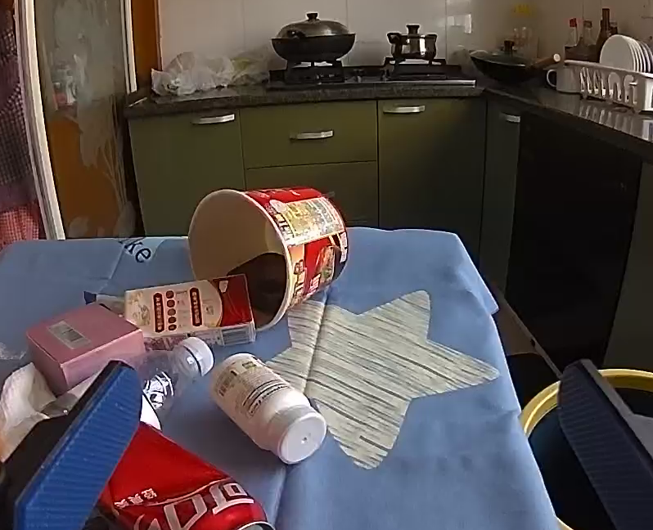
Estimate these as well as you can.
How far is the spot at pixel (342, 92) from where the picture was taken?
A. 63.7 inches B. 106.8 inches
A
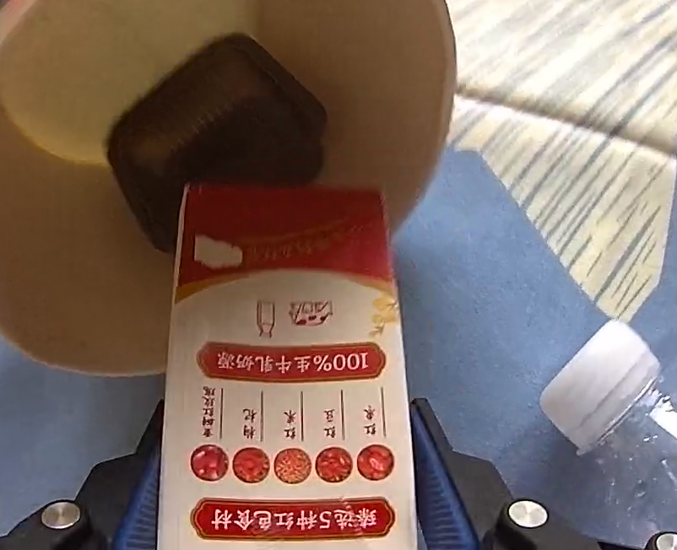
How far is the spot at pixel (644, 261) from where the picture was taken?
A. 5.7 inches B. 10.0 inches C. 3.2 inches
A
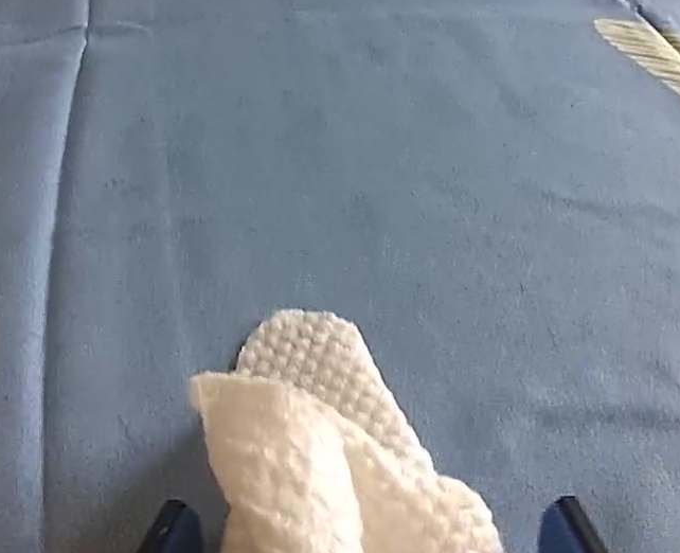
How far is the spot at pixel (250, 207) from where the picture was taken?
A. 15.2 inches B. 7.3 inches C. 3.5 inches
B
